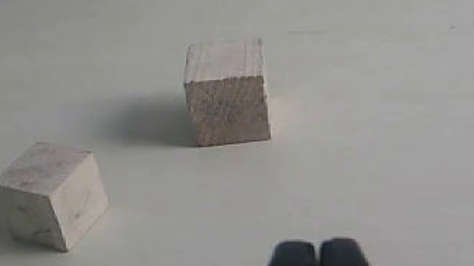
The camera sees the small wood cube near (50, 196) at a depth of 14 inches.
